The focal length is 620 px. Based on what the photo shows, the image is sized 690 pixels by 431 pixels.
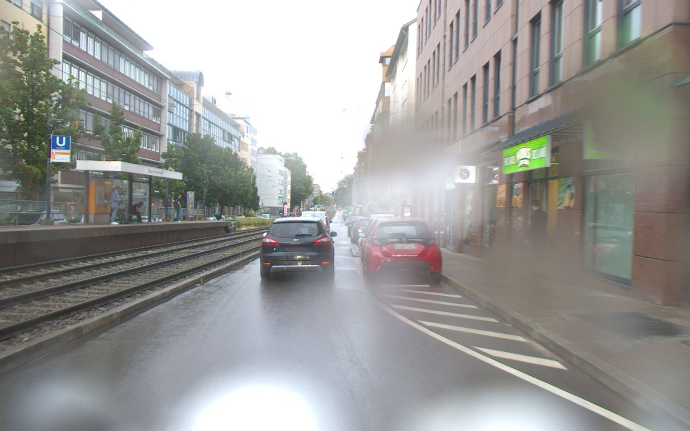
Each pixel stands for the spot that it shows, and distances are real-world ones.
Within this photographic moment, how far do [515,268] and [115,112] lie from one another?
139 ft

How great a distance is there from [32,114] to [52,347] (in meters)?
34.0

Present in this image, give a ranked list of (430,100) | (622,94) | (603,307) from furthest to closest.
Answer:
(430,100), (622,94), (603,307)

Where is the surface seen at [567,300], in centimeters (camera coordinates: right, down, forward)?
(364, 133, 1017)

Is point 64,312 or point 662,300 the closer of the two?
point 662,300

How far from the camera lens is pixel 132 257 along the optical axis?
82.4 ft

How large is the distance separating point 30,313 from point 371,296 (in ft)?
20.4

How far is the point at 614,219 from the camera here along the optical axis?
39.3 ft

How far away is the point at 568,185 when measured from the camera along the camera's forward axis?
13140 mm

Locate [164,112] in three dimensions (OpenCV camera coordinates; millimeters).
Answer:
(-21473, -11711, 73994)

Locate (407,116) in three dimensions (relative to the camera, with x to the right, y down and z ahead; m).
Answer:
(4.58, -6.85, 45.18)

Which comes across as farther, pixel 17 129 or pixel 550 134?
pixel 17 129

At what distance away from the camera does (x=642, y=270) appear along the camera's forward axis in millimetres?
9842

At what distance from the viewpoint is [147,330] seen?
865cm

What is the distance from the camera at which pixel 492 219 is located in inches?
870

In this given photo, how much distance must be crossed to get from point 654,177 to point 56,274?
13946 mm

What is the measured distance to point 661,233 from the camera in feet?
30.5

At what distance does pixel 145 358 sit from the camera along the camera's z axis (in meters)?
6.89

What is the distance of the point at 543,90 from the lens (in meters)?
14.9

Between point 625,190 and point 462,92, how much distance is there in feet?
46.5

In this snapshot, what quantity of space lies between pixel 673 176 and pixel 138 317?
8.29m

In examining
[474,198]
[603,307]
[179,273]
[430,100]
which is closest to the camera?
[603,307]

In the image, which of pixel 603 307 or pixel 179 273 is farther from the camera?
pixel 179 273
